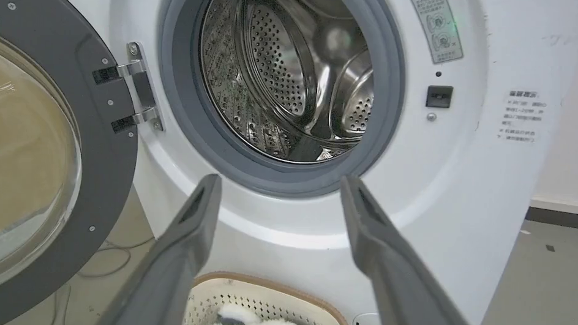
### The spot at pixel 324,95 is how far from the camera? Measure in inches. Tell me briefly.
29.9 in from the camera.

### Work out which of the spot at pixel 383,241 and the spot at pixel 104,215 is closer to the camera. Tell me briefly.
The spot at pixel 383,241, I think.

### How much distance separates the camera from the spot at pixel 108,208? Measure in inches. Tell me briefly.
The camera is 17.3 in from the spot at pixel 108,208.

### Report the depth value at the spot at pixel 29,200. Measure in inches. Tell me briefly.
Looks like 13.8 in.

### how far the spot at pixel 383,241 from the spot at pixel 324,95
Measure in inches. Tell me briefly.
Estimated: 27.9 in.

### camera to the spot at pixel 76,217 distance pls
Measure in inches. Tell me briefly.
15.9 in from the camera.

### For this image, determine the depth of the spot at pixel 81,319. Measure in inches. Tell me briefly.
25.6 in.

